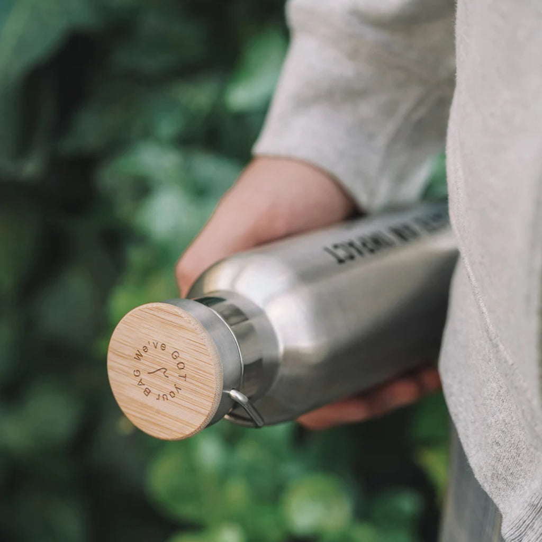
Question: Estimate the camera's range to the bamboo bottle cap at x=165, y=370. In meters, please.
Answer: About 0.390 m.

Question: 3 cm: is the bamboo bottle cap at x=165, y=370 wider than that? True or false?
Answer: true

